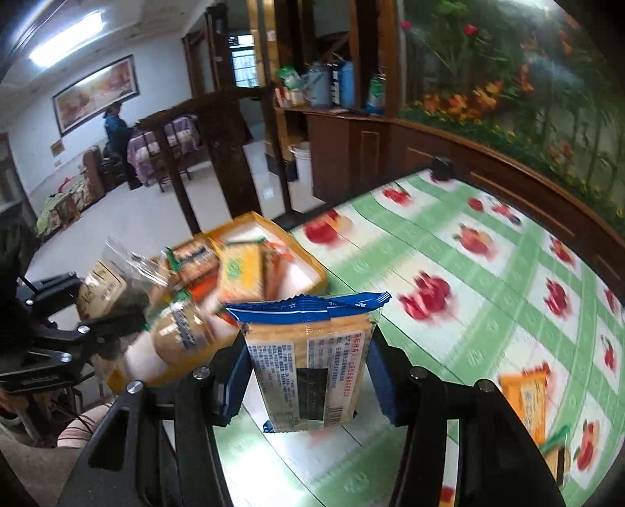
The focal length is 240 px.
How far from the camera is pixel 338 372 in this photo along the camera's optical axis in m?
0.10

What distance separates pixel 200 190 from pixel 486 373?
2.63 meters

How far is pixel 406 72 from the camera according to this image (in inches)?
37.50

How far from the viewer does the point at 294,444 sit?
18.0 cm

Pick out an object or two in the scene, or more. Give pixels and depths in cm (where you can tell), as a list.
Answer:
- blue-topped cracker pack (309, 359): 9.9 cm
- orange packet (525, 402)
- green fruit-print tablecloth (488, 281): 29.4 cm

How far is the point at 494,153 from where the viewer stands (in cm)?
79.8

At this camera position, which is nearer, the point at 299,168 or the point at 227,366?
the point at 227,366

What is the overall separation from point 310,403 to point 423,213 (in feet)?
1.37

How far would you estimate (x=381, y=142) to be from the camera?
128.8 cm

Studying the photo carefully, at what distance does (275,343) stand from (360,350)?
1.47 inches

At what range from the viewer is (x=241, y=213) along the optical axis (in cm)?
73.1

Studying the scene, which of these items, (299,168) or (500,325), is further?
(299,168)

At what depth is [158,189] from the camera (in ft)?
8.15

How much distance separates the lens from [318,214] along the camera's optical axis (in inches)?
16.26

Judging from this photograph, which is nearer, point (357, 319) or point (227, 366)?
point (227, 366)

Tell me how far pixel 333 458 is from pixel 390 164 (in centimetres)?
151.4

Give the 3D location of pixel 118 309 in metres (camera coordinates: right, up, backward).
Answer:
(-0.127, -0.031, -0.121)

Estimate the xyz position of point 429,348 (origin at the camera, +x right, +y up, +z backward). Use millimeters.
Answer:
(136, -97, -239)
